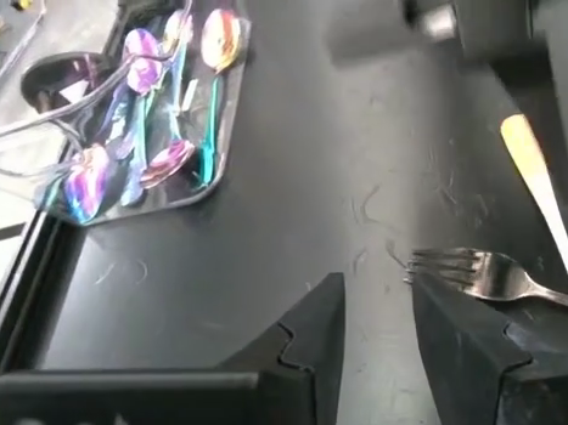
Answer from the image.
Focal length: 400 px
Does reaching the iridescent spoon at (221, 34) mean moving the hand left or right?
left
Going 0.1 metres along the direction the fingers point: short of the fork at (487, 273) still?
No
Q: lateral offset of the fork at (487, 273) from the end effector's fingertips. Answer in meters. Digits only. Use signs: + is left.
-0.062
Along the approach vector, what's the offset from the TCP to the iridescent spoon at (221, 34) (meters)? Digits only.
0.290
